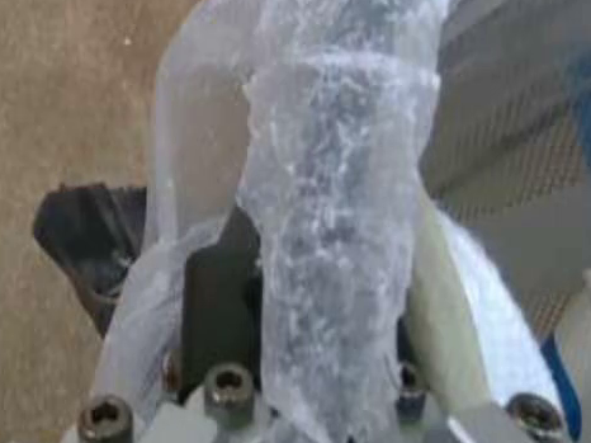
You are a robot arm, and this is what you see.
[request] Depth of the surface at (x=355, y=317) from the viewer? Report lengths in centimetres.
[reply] 10 cm
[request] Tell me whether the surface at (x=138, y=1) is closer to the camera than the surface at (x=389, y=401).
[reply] Nope
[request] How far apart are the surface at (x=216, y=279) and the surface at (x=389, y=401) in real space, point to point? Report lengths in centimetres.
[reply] 4 cm
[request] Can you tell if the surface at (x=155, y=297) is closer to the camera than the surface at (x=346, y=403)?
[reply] Nope
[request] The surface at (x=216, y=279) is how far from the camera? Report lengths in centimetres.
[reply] 12 cm
